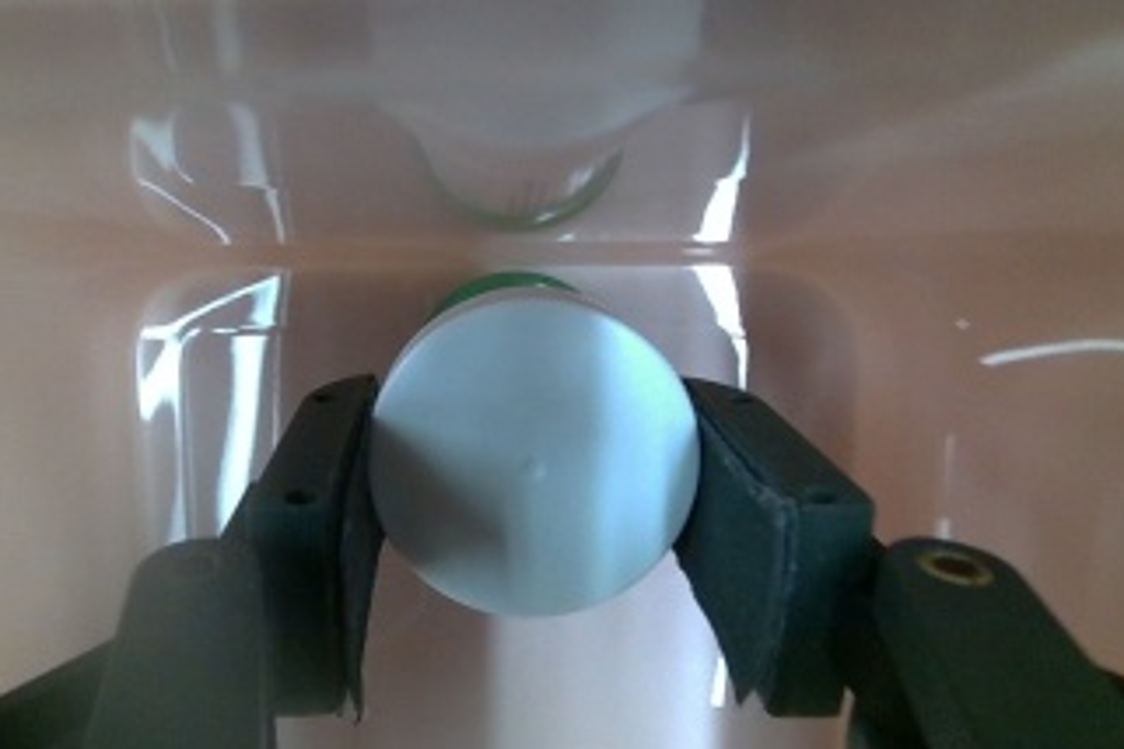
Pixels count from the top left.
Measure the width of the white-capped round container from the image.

3.7 cm

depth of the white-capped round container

8.6 cm

